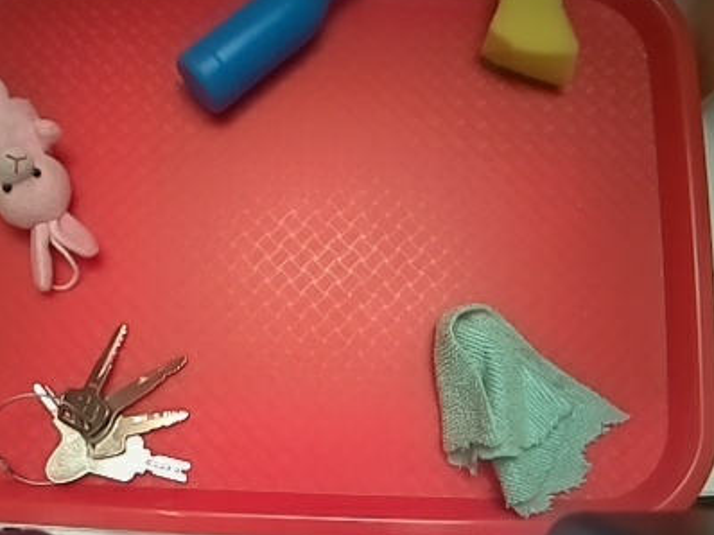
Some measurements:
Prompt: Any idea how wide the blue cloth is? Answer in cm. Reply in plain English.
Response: The blue cloth: about 6.5 centimetres.

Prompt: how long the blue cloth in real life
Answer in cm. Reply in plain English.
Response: I'd guess 9.4 centimetres.

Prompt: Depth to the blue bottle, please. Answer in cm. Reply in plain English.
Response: Roughly 28.9 centimetres from the viewpoint.

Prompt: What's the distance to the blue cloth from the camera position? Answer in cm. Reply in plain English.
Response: Close to 26.8 centimetres.

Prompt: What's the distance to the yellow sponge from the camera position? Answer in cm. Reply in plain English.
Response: 29.2 centimetres, roughly.

